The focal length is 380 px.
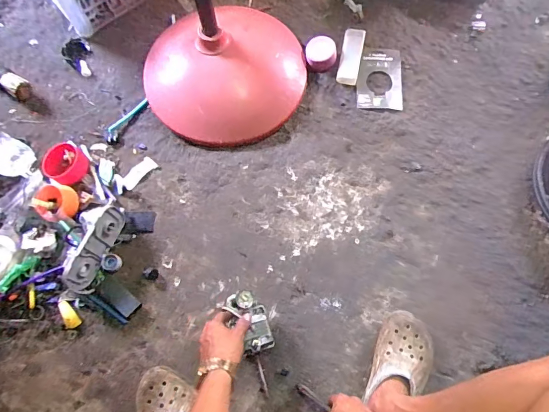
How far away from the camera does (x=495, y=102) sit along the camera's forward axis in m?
0.969

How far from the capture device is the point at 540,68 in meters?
0.990

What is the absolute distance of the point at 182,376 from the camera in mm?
739

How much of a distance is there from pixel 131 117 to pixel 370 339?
2.477 ft

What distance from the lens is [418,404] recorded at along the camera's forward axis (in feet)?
1.856

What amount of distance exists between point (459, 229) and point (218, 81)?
0.661 meters

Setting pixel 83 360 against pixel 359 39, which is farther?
pixel 359 39

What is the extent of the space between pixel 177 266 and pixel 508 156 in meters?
0.818

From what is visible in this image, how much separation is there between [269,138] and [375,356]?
0.558 metres

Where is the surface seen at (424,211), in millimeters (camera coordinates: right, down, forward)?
(350, 12, 875)

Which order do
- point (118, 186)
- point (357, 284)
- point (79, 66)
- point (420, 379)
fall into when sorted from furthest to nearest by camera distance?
point (79, 66) > point (118, 186) > point (357, 284) > point (420, 379)

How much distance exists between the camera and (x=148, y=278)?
2.698ft

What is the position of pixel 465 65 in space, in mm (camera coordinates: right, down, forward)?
(511, -375, 1016)

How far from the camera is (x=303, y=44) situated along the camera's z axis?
1011 millimetres

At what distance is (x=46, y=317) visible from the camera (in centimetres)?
76.3

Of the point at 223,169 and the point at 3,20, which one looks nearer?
the point at 223,169

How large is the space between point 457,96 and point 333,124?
340 millimetres

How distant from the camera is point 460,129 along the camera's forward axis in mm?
947

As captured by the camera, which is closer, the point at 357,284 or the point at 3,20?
the point at 357,284

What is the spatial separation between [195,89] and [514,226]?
804 mm

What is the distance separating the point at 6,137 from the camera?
0.881 m

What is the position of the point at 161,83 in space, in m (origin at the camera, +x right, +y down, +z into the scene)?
(-0.271, -0.295, 0.973)

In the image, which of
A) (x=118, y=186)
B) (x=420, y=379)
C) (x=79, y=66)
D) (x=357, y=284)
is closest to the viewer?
(x=420, y=379)
